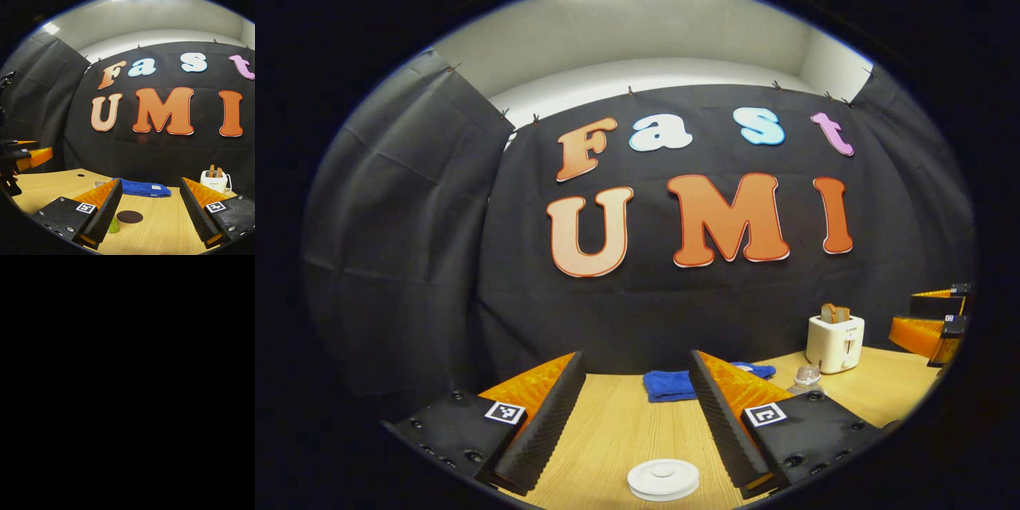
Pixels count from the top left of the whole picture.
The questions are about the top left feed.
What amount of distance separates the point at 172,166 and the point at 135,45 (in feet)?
4.531

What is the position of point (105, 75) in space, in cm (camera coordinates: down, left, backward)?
(-53.4, 22.9, -93.4)

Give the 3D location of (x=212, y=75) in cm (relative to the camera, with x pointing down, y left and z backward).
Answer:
(-36.6, -48.6, -46.0)

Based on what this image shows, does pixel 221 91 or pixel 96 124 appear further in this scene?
pixel 96 124

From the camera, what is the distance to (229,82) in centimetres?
39.7

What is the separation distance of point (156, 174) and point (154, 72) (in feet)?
2.439

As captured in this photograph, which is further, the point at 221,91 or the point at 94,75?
the point at 94,75

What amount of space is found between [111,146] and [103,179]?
0.868ft

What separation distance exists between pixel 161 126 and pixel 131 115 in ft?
0.696

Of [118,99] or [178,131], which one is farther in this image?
[118,99]

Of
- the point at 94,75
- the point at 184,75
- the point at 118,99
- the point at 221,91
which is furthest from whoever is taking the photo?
the point at 94,75

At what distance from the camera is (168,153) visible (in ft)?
1.783

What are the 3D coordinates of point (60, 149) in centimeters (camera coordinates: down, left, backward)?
(21.8, 64.6, -90.6)

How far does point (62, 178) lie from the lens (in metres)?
0.561

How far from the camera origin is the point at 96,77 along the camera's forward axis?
0.998m

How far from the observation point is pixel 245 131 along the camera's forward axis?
0.322m

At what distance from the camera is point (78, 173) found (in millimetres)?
719

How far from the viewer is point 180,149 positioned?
51.2 centimetres

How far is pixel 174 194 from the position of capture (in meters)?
0.441

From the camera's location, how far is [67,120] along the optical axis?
3.405 ft

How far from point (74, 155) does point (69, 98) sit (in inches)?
25.14

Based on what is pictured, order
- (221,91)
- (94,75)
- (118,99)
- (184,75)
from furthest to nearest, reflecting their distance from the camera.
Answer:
(94,75) > (118,99) > (184,75) > (221,91)

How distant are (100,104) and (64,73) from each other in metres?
0.720
